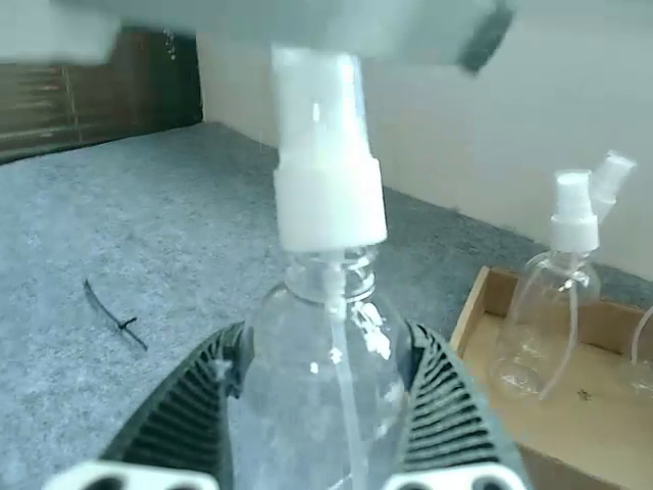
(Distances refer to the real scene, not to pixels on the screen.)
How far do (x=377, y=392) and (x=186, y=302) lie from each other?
10.87 inches

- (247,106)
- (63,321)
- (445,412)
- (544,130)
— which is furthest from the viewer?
(247,106)

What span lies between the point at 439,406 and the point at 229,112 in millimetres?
690

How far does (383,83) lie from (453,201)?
6.17 inches

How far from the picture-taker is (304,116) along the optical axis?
0.094m

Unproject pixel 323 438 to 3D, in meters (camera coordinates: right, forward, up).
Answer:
(-0.003, 0.107, -0.045)

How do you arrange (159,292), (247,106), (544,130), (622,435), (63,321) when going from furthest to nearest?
(247,106), (544,130), (159,292), (63,321), (622,435)

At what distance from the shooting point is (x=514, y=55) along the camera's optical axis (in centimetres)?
42.7

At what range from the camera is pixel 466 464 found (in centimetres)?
7.9

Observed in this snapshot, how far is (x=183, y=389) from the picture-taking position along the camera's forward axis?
9.6 cm

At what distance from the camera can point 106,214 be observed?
0.467 meters

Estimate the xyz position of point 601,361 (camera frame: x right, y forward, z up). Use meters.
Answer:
(0.183, 0.320, -0.080)

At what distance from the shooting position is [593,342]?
13.04 inches

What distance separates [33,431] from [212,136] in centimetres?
51.8

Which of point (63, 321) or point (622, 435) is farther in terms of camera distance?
point (63, 321)

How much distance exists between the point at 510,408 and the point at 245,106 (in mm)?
562

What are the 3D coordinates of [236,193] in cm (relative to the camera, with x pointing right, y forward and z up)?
(-11.7, 52.8, 6.0)

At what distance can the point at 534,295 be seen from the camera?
0.275 meters

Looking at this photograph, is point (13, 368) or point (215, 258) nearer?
point (13, 368)

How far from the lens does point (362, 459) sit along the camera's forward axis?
108 millimetres

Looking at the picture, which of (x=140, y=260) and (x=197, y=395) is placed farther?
(x=140, y=260)

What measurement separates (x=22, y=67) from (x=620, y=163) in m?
0.658

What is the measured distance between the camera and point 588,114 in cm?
40.6
